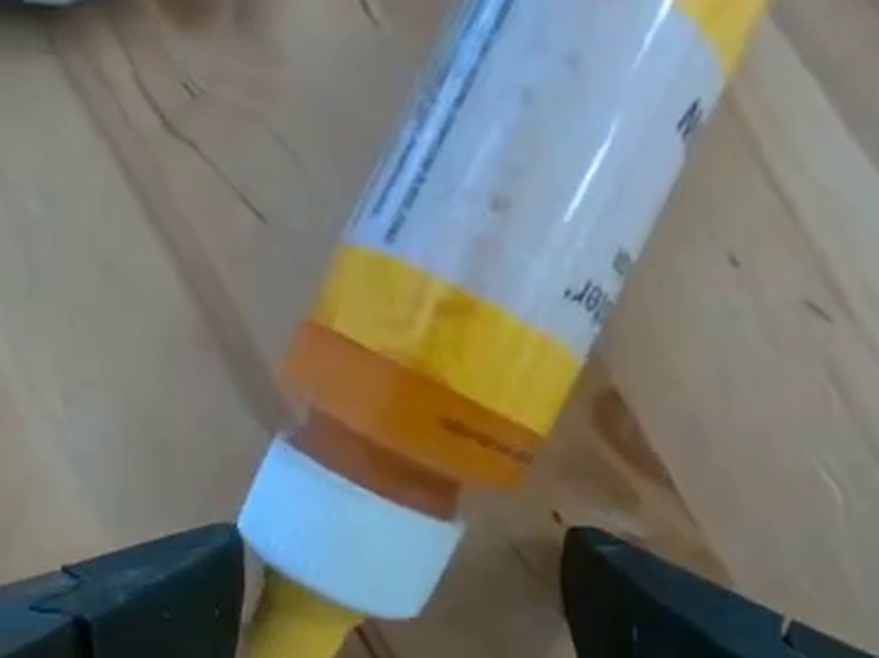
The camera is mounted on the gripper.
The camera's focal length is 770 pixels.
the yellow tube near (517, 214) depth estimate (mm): 83
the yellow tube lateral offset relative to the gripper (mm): right: 9
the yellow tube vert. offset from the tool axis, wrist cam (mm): up: 48
